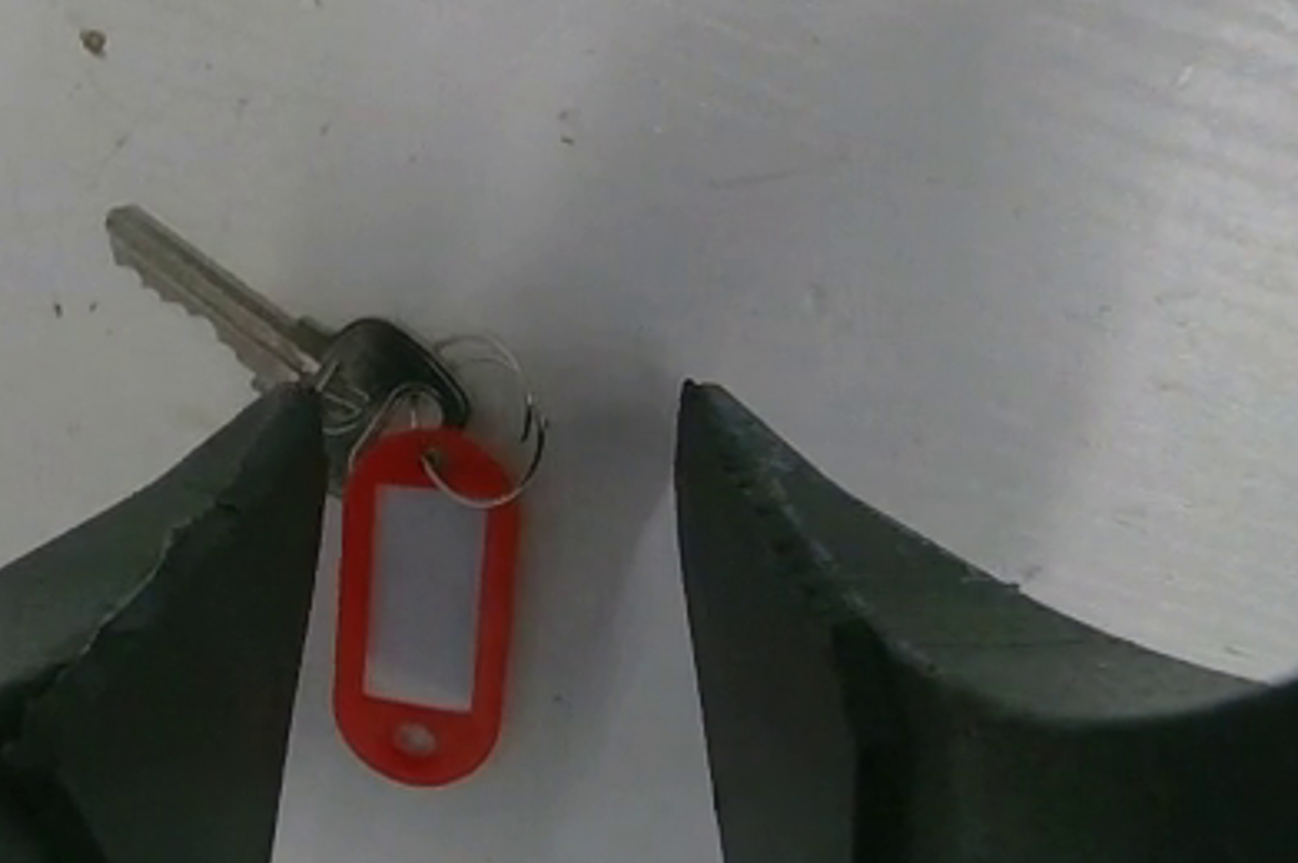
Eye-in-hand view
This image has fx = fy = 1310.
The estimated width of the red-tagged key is 2.2 cm.
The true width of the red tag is 2.2 cm.
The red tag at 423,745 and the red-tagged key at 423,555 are 2.6 cm apart.
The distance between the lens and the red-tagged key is 16.4 cm.
